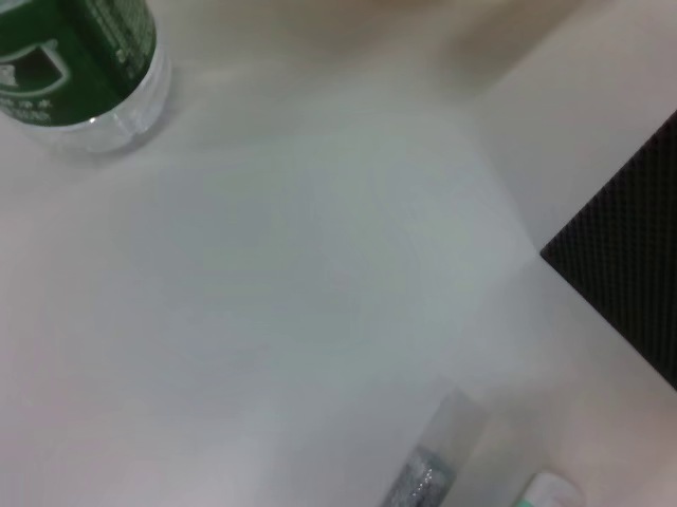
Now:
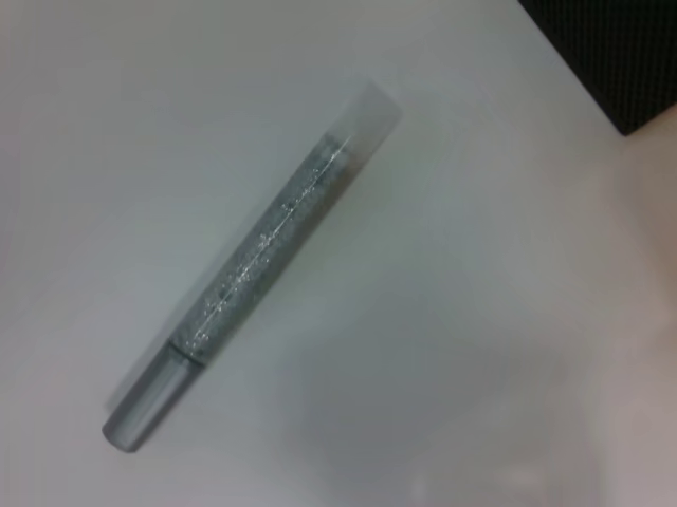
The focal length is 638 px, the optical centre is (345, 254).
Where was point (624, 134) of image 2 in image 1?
out of view
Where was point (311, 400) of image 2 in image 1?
out of view
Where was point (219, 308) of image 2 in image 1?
out of view
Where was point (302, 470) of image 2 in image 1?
out of view
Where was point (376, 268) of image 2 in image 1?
out of view
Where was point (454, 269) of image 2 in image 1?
out of view
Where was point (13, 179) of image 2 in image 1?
out of view
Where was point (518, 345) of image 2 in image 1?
out of view
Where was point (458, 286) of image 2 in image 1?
out of view
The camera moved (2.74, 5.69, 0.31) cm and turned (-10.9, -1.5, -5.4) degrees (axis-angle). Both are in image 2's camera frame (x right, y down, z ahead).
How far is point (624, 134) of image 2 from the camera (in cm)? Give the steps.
Match in image 1: out of view, so can't triangulate
Depth ≈ 19.4 cm
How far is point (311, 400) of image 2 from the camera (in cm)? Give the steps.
Match in image 1: out of view, so can't triangulate
Depth ≈ 19.2 cm
